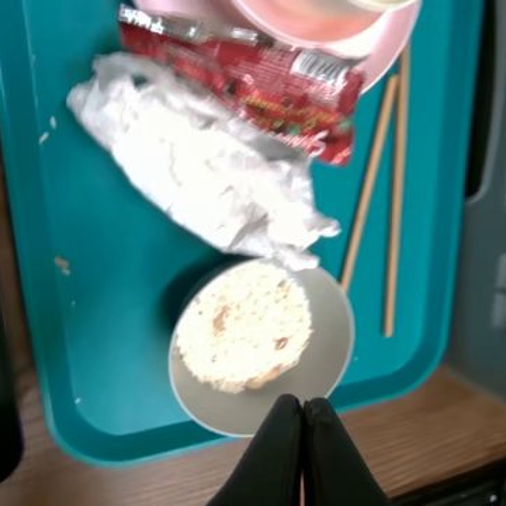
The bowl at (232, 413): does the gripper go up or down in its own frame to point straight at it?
down
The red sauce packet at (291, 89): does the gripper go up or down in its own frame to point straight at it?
up
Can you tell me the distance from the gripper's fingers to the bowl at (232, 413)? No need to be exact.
223 millimetres
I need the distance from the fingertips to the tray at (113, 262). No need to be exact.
217 millimetres
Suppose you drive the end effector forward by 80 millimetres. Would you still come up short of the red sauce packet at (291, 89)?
yes
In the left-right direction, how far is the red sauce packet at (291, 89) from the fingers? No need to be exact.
7 millimetres left
